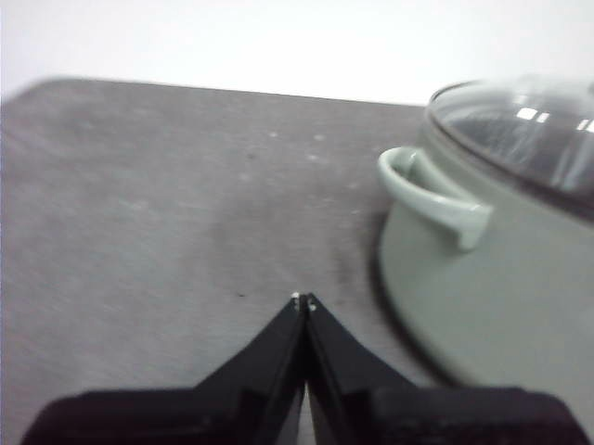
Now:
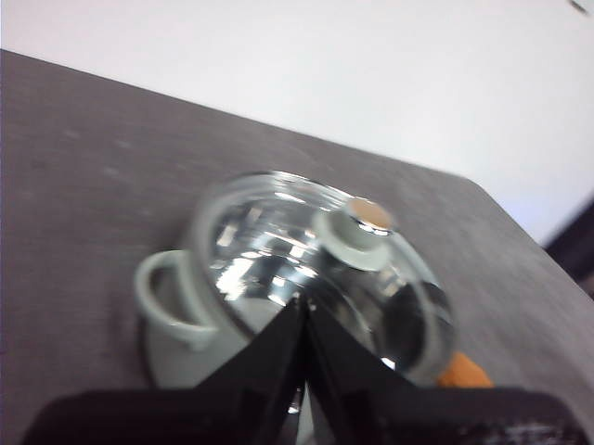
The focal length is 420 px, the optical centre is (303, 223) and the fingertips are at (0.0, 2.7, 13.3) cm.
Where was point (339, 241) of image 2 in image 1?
out of view
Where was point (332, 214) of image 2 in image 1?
out of view
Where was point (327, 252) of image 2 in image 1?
out of view
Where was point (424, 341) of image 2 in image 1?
out of view
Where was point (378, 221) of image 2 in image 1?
out of view
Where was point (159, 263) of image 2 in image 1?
[397, 158]
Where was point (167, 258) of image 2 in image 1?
[402, 154]
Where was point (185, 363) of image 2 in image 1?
[446, 275]
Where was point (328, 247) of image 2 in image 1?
out of view
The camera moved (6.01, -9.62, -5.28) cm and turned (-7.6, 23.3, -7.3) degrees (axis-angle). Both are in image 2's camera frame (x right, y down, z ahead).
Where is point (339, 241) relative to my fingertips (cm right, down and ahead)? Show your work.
Same point in image 1: out of view, so can't triangulate
Depth by eye ≈ 32.1 cm
Right of the camera = (x - centre x) · depth / focal length = (339 - 303) · 32.1 / 420 = 2.8 cm
Down from the camera = (y - centre y) · depth / focal length = (241 - 223) · 32.1 / 420 = 1.4 cm
Offset = (right, down, depth) - fingertips = (2.8, 1.4, 32.1) - (0.0, 2.7, 13.3) = (2.8, -1.3, 18.8) cm
Between the fingers? no
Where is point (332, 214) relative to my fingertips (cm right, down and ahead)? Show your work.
Same point in image 1: out of view, so can't triangulate
Depth by eye ≈ 34.2 cm
Right of the camera = (x - centre x) · depth / focal length = (332 - 303) · 34.2 / 420 = 2.4 cm
Down from the camera = (y - centre y) · depth / focal length = (214 - 223) · 34.2 / 420 = -0.7 cm
Offset = (right, down, depth) - fingertips = (2.4, -0.7, 34.2) - (0.0, 2.7, 13.3) = (2.4, -3.4, 20.9) cm
Between the fingers? no
